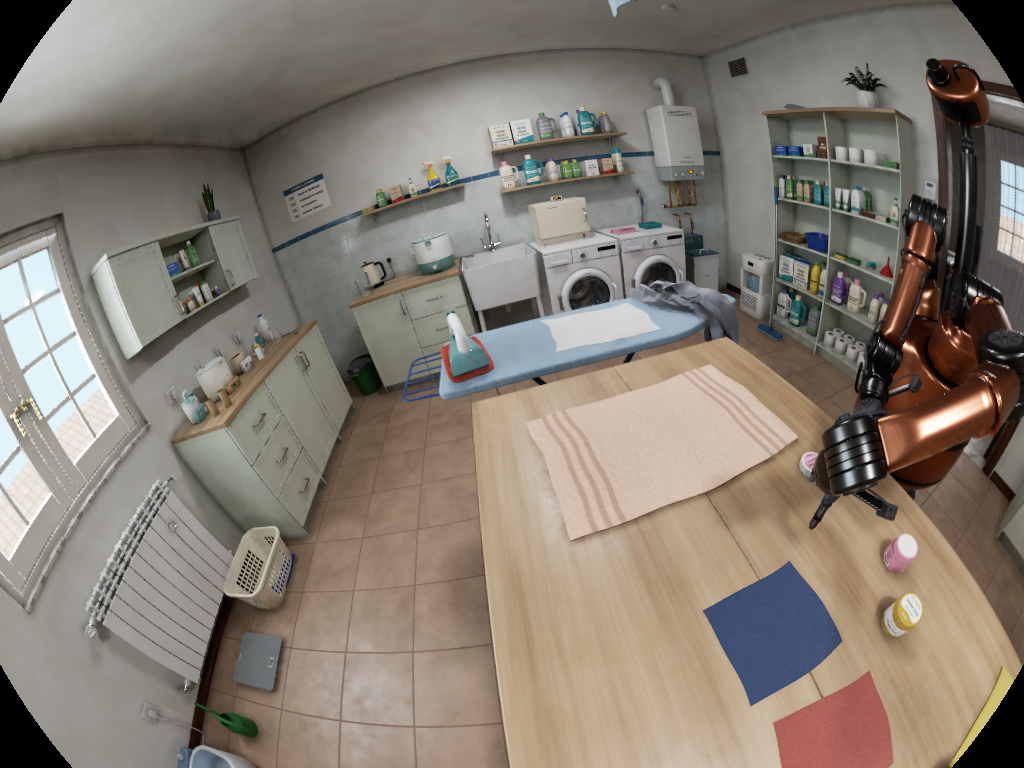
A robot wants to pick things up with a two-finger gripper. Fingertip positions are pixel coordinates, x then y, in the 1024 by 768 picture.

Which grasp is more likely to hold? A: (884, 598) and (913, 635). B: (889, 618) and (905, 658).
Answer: A

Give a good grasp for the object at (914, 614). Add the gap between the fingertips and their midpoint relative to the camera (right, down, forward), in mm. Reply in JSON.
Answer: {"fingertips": [[890, 598], [907, 638]], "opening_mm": 76, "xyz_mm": [552, 334, 189]}

